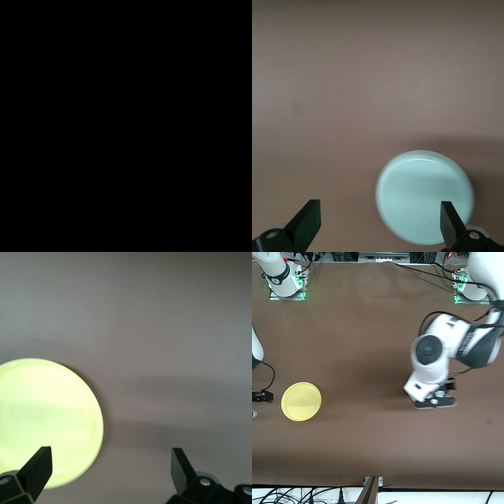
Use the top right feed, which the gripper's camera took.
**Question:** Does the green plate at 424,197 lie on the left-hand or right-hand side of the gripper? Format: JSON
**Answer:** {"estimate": "right"}

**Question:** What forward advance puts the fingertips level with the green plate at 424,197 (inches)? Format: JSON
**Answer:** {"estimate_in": 8.0}

